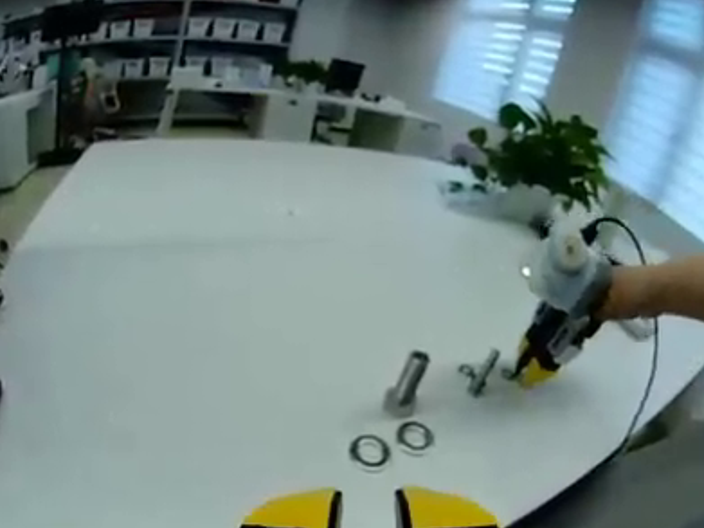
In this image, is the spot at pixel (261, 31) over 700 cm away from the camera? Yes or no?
No
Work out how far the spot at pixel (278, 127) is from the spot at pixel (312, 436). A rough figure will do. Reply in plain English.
308 cm or so.
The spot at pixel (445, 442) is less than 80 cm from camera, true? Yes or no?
Yes
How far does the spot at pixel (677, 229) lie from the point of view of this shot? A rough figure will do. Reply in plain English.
Around 186 cm.
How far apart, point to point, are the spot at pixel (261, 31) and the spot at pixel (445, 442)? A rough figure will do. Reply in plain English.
It's about 569 cm.
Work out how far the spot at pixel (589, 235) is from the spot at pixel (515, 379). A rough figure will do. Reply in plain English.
Just about 21 cm.
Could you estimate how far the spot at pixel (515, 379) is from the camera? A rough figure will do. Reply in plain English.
Around 42 cm.
